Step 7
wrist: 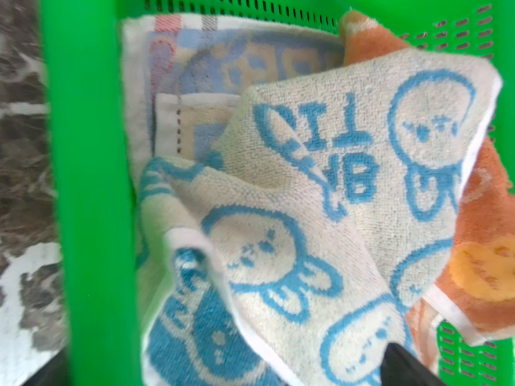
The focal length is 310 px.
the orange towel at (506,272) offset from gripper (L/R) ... 17.2 cm right.
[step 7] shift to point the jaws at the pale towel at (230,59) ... 0.3 cm right, 6.9 cm up.
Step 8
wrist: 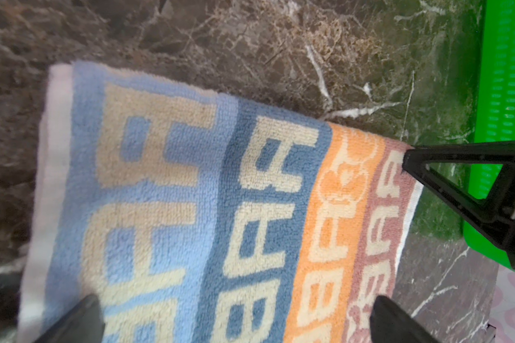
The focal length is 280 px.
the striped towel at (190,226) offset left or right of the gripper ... 1.7 cm left.
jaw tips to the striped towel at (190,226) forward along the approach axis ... 3.1 cm.
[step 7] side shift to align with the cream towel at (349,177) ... 5.7 cm right.
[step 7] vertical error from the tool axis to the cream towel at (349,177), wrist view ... 2.6 cm up.
